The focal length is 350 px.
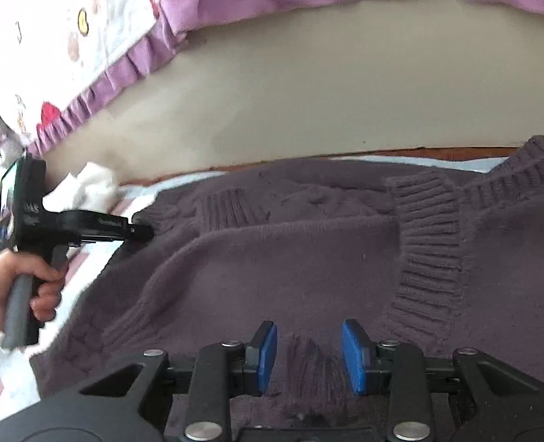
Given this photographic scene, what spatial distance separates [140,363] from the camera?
0.278 ft

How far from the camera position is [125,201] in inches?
23.78

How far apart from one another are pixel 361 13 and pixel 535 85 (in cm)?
16.5

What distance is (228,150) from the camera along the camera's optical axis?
47.8cm

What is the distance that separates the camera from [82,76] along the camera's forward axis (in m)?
0.480

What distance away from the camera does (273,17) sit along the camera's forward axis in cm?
30.6

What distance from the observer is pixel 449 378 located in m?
0.078

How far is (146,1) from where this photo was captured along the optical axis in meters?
0.336

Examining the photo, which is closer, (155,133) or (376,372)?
(376,372)

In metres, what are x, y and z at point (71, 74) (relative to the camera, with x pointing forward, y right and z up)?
(0.487, -0.343, 0.251)

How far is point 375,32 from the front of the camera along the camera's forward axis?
272mm

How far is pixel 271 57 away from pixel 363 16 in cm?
11.2

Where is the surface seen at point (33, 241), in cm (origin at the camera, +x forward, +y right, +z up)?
(27.9, -22.9, -1.4)

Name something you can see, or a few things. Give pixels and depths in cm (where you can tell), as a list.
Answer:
- beige wall panel (360,87): 32.2 cm
- ribbed collar band (436,253)

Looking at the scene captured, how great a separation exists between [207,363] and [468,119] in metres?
0.313

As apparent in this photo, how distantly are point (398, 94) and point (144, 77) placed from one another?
0.341 metres

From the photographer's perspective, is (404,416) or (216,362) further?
(216,362)

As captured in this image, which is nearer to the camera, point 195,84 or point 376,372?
point 376,372
